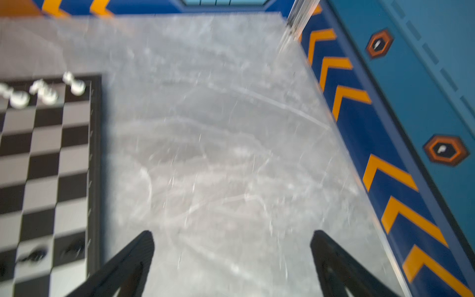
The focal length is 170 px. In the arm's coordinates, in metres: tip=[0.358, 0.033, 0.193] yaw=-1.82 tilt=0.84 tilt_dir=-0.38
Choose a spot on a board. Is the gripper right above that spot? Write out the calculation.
Board: pixel (50, 136)
Where the gripper would land: (214, 221)
Gap right in the image ≈ -0.245 m
Gap up in the image ≈ 0.111 m
Image right, in the arm's axes = (cos(yaw), sin(yaw)) = (cos(-1.82), sin(-1.82)) = (-0.247, -0.969)
Image up, in the arm's axes = (-sin(yaw), cos(yaw)) = (0.969, -0.247)
Move = gap right · image right + gap up · image up = -0.245 · (-0.247, -0.969) + 0.111 · (0.969, -0.247) = (0.168, 0.210) m
New position = tip + move = (0.358, 0.033) + (0.168, 0.210) = (0.526, 0.243) m
Length of the move = √(0.168² + 0.210²) = 0.269 m
Lined up (within 0.02 m)? 0.269 ≥ 0.02, so no
